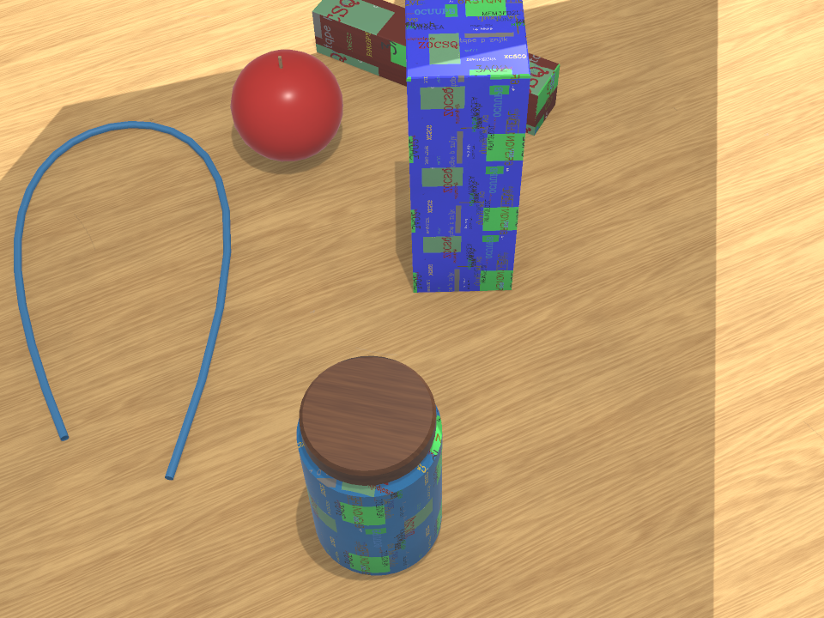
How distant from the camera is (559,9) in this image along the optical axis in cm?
97.1

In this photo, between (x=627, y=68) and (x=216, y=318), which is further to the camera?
(x=627, y=68)

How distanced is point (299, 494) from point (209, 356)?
0.395ft

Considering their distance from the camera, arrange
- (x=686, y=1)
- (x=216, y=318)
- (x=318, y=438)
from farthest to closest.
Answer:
(x=686, y=1) → (x=216, y=318) → (x=318, y=438)

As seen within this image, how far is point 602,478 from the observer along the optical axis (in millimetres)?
719

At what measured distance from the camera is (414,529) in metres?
0.642

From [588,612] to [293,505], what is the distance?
0.627ft

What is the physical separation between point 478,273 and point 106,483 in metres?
0.283

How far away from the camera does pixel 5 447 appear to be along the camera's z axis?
2.428ft

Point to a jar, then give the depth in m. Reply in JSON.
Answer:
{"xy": [372, 463], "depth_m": 0.579}

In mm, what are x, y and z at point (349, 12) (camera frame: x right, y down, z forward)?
(-50, -237, 907)

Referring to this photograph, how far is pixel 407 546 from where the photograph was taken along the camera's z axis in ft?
2.148

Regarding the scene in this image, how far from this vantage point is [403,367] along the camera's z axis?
2.006ft

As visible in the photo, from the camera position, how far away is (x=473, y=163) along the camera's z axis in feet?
2.274

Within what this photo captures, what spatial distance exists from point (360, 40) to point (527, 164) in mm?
170

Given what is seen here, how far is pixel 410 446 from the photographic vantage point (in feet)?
1.916

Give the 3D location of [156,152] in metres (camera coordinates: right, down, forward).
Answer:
(-0.199, -0.122, 0.886)

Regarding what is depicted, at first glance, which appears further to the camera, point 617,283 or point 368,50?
point 368,50
